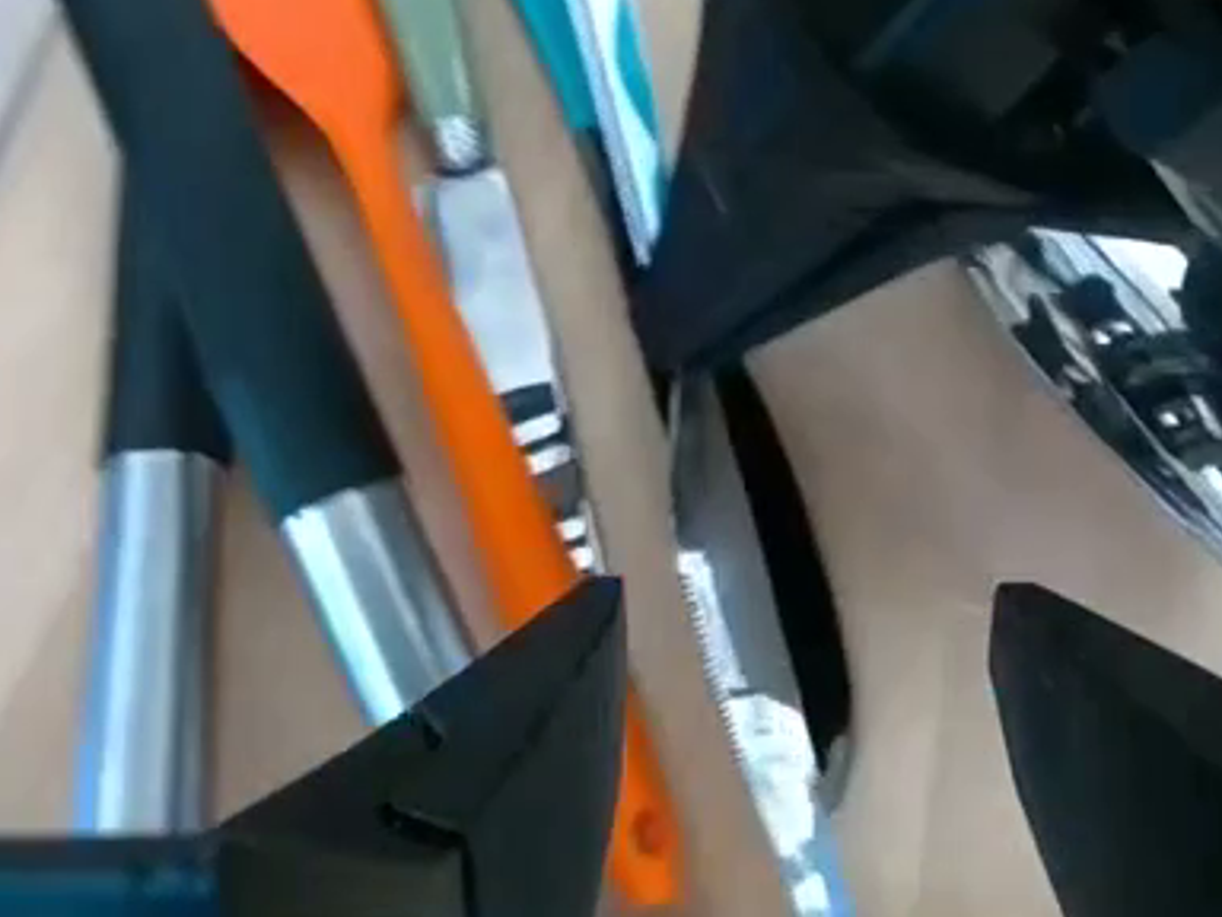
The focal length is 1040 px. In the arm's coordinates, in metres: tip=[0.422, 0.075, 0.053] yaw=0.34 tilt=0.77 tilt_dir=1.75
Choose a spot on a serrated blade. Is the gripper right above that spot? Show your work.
Serrated blade: at (736, 695)
Spot straight below the gripper: (730, 715)
Error right in the image ~ 0.001 m
Error up in the image ~ 0.003 m
Image right, in the arm's axes = (cos(yaw), sin(yaw)) = (cos(0.34), sin(0.34)) = (0.943, 0.333)
Image up, in the arm's axes = (-sin(yaw), cos(yaw)) = (-0.333, 0.943)
Move = error right * image right + error up * image up = 0.001 * (0.943, 0.333) + 0.003 * (-0.333, 0.943) = (0.000, 0.003) m
New position = tip + move = (0.422, 0.075) + (0.000, 0.003) = (0.422, 0.078) m
Distance to move = sqrt(0.000**2 + 0.003**2) = 0.003 m
Lined up (within 0.02 m)? 0.003 < 0.02, so yes
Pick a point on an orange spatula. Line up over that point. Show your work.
Orange spatula: at (399, 237)
Spot straight below the gripper: (730, 715)
Error right in the image ~ -0.062 m
Error up in the image ~ 0.082 m
Image right, in the arm's axes = (cos(yaw), sin(yaw)) = (cos(0.34), sin(0.34)) = (0.943, 0.333)
Image up, in the arm's axes = (-sin(yaw), cos(yaw)) = (-0.333, 0.943)
Move = error right * image right + error up * image up = -0.062 * (0.943, 0.333) + 0.082 * (-0.333, 0.943) = (-0.086, 0.057) m
New position = tip + move = (0.422, 0.075) + (-0.086, 0.057) = (0.336, 0.132) m
Distance to move = sqrt((-0.086)**2 + 0.057**2) = 0.103 m
Lined up before the move (within 0.02 m)? 0.103 >= 0.02, so no
